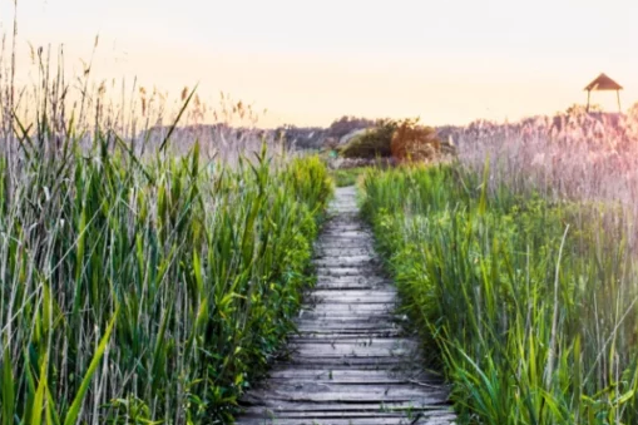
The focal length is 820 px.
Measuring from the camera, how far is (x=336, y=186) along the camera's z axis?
20454 mm

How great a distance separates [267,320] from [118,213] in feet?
5.92

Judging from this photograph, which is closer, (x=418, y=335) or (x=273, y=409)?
(x=273, y=409)

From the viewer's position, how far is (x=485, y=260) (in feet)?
14.9

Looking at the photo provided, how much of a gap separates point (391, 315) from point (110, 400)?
3.77 metres

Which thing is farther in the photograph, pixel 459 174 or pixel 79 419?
pixel 459 174

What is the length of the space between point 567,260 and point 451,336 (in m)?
0.91

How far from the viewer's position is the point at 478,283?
175 inches

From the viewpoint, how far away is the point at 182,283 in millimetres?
3695

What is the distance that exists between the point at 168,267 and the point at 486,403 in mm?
1436

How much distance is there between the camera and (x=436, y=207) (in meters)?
8.68

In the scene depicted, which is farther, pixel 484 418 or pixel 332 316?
pixel 332 316

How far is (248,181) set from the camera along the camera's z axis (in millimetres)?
6779

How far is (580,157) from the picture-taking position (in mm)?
8372

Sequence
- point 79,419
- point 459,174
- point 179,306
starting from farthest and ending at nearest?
point 459,174, point 179,306, point 79,419

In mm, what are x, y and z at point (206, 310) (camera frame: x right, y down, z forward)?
(-533, 459, 3918)

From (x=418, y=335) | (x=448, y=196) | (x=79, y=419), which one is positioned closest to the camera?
(x=79, y=419)

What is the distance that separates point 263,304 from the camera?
5.28 metres

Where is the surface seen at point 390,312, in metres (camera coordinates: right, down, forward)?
(0.55, 0.76, 6.34)

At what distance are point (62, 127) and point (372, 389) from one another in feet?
7.06

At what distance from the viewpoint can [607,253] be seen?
4.93 m

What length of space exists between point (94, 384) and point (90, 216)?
1.05 m

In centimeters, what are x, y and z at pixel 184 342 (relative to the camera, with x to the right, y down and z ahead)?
(-56, 54, 349)
